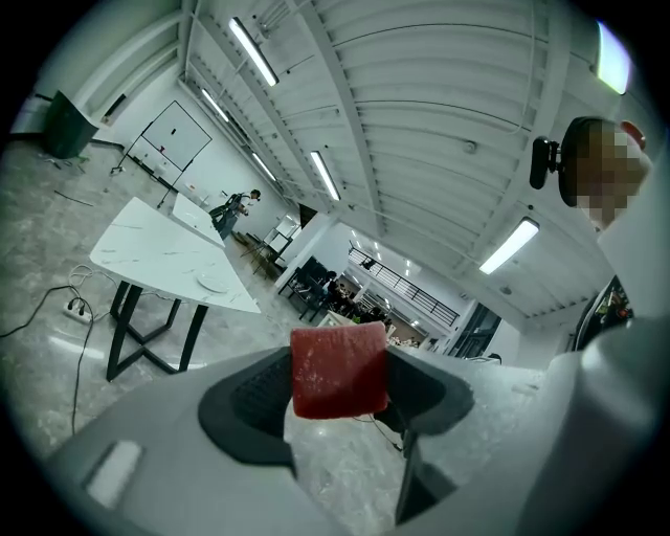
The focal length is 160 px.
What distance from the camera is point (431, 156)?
147.1 centimetres

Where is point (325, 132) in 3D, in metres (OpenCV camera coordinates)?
(-0.196, -2.374, 2.230)

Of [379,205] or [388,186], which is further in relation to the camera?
[379,205]

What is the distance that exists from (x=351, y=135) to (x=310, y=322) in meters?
3.722

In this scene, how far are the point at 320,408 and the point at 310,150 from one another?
13.059ft

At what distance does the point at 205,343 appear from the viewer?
1052mm

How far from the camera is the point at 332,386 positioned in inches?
3.67

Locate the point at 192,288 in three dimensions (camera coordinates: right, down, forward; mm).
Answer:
(-533, 72, 463)

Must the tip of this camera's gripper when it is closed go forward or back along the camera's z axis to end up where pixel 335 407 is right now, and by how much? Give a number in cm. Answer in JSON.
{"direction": "back", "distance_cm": 2.2}

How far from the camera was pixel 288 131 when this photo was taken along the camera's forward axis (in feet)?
8.917

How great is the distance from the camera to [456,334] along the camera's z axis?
581.4 centimetres

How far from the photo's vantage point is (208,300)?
1.619ft

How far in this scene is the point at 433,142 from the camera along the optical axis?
1.308 metres

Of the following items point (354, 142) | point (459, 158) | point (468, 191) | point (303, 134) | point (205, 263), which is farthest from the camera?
point (303, 134)

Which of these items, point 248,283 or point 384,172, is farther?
point 248,283

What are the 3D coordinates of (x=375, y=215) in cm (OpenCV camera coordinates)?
(81.6, -113.5, 316.3)

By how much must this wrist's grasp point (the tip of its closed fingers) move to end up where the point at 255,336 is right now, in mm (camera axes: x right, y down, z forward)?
(-996, 778, 1625)

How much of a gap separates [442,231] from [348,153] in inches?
83.58

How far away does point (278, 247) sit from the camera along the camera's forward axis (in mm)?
3844

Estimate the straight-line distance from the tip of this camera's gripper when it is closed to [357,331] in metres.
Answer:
0.013

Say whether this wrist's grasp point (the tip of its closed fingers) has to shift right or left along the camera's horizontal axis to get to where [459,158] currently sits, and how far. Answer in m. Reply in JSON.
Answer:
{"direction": "right", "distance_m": 1.327}

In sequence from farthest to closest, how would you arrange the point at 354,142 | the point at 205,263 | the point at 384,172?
the point at 384,172 > the point at 354,142 > the point at 205,263

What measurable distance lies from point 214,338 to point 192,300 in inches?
44.23

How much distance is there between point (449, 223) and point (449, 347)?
640.3 cm

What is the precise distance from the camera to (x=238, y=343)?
1385 millimetres

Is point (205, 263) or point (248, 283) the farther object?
point (248, 283)

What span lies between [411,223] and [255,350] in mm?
3205
